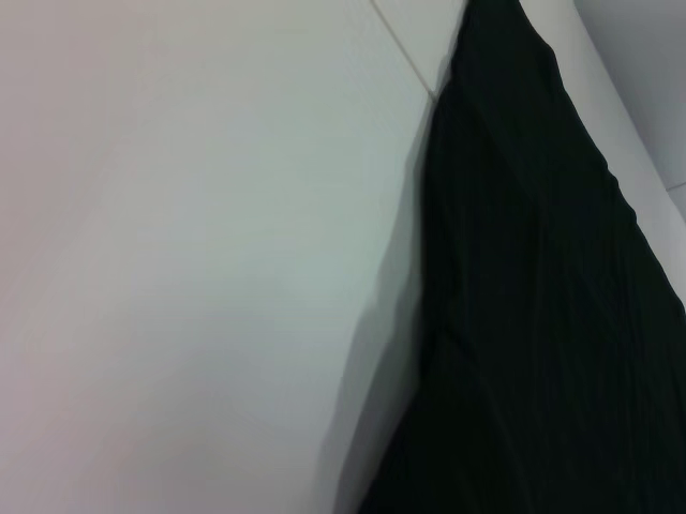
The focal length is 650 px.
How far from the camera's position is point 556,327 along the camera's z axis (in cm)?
36.5

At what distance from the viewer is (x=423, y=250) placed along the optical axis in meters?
0.273

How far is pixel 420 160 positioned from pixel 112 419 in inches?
7.95

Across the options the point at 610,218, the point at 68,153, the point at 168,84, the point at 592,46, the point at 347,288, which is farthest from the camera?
the point at 592,46

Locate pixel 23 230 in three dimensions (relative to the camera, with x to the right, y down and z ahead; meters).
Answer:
(-0.063, -0.006, 0.133)

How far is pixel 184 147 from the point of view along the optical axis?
178 mm

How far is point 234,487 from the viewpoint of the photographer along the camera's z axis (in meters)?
0.154

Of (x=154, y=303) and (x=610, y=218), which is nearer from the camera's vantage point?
(x=154, y=303)

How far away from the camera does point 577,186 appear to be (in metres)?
0.503

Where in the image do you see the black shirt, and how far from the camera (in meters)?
(548, 321), 0.358 meters

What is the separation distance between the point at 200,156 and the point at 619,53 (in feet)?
2.773

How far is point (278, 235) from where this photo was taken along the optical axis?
198mm

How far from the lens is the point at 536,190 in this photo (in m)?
0.418

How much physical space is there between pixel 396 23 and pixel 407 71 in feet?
0.089

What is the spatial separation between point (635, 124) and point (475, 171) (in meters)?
0.692

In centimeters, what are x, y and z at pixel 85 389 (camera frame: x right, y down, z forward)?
(-5.0, 2.6, 13.2)

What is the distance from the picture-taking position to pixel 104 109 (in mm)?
160

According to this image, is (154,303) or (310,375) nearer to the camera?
(154,303)
